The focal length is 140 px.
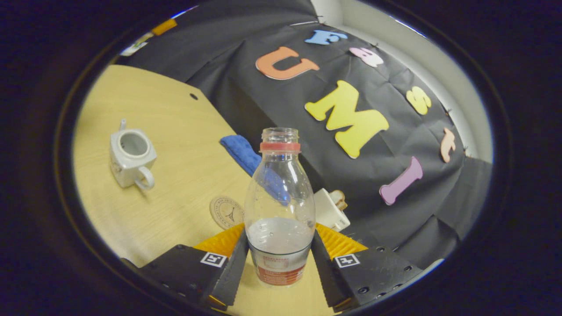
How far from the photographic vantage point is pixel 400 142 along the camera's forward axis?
1.731 ft

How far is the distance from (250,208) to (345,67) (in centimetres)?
92.6

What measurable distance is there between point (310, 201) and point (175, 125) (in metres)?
0.465

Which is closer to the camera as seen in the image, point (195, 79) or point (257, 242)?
point (257, 242)

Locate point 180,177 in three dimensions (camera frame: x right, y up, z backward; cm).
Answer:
(-21.1, -3.7, -23.2)

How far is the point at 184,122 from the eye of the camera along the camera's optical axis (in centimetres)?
38.9

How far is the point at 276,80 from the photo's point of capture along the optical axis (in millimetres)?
629

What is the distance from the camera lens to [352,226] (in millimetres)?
578

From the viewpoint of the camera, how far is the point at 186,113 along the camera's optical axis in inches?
17.12

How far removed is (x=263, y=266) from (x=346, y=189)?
58.8 centimetres

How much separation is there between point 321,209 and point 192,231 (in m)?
0.392

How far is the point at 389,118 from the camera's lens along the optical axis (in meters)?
0.546

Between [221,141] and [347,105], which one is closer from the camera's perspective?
[221,141]

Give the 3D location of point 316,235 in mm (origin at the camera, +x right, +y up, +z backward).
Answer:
(31, -77, -107)

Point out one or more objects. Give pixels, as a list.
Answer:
- white teapot [131,156]
- clear water bottle [279,206]

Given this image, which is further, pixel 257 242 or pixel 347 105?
pixel 347 105

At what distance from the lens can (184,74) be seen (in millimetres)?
607

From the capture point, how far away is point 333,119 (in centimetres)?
59.5
